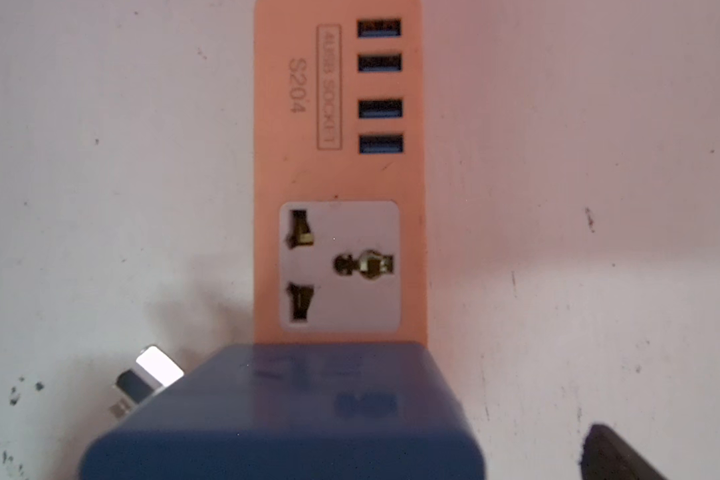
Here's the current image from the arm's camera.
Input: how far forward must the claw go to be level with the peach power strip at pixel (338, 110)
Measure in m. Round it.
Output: around 0.05 m
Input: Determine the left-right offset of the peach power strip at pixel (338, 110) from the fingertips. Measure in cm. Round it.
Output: left: 1 cm
